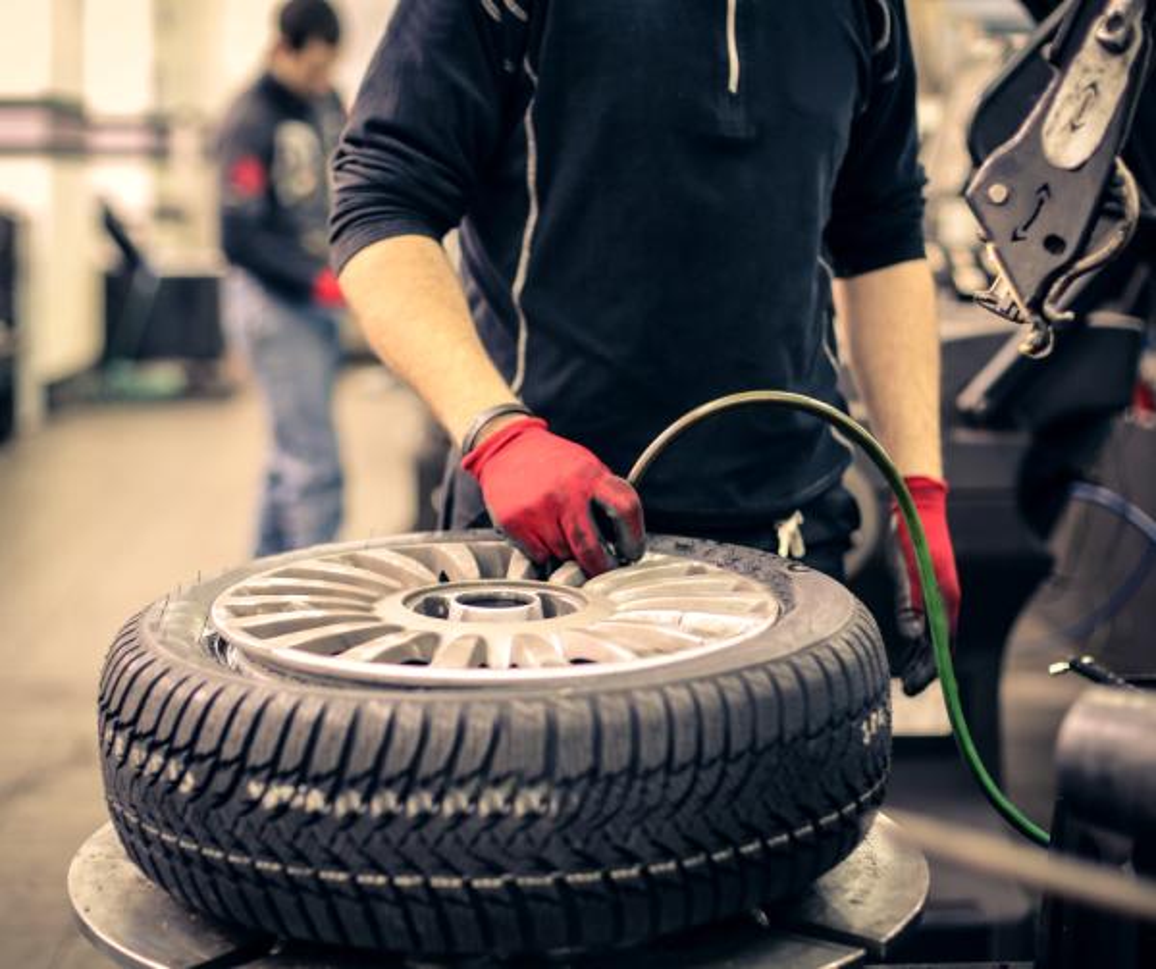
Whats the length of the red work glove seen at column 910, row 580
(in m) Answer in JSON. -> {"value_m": 0.24}
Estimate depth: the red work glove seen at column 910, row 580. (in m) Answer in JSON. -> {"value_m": 2.59}
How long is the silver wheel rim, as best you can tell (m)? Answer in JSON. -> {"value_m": 0.50}
